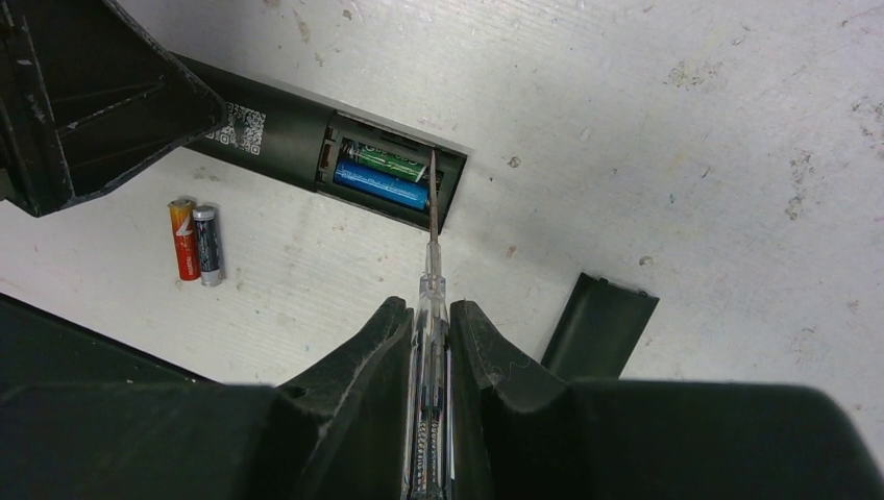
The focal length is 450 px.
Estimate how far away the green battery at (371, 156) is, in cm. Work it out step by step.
Actual size ≈ 3.7 cm
Edges: (342, 147), (422, 174)
Size in pixels = √((422 − 342)² + (174 − 147)²) = 84 px
Distance from the camera = focal length × actual size ÷ size in pixels = 450 × 3.7 ÷ 84 = 19.8 cm
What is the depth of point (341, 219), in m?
0.224
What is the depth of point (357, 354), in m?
0.091
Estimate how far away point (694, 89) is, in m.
0.182
